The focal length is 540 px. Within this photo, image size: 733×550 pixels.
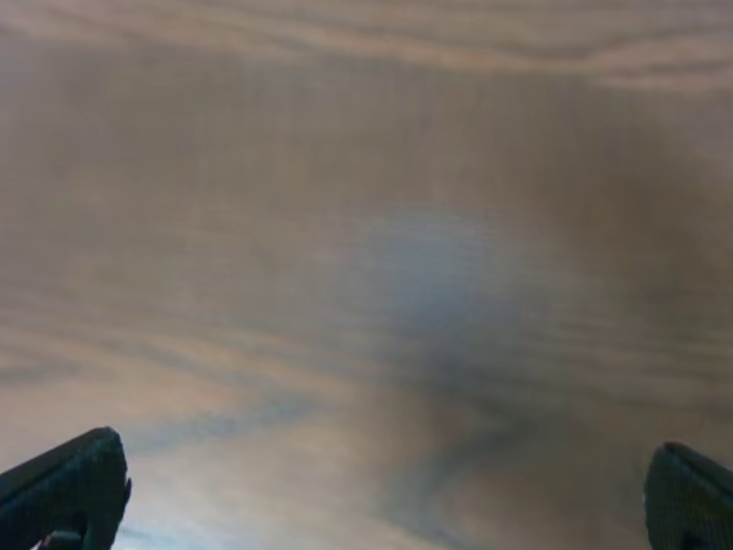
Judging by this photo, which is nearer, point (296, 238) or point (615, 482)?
point (615, 482)

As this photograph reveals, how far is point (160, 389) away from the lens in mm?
226

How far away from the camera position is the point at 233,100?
284 millimetres

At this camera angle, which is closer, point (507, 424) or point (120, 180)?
point (507, 424)

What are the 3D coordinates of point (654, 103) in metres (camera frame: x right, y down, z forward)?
(0.146, -0.087, 0.268)

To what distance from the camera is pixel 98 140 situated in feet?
0.913

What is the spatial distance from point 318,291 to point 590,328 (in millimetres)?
118

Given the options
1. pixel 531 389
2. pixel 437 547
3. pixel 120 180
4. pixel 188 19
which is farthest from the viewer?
pixel 188 19

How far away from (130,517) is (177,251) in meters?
0.113

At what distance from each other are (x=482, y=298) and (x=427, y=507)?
88 millimetres

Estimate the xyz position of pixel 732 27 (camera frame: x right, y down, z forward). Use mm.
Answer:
(198, -134, 284)

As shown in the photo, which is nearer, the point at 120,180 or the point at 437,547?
the point at 437,547

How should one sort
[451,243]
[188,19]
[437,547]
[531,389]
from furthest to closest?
1. [188,19]
2. [451,243]
3. [531,389]
4. [437,547]

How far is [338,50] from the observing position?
293 millimetres

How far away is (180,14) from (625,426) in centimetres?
31.1

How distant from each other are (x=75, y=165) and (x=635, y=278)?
0.894 ft

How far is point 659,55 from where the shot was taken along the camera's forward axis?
0.917 ft

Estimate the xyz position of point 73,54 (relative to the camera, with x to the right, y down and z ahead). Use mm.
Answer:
(-161, -122, 303)

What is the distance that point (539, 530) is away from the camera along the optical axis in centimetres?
19.6

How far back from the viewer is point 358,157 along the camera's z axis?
266 millimetres

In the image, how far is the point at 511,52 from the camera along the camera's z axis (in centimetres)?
28.6

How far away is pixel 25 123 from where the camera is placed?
0.936 feet

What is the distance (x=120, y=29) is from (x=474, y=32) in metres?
0.198
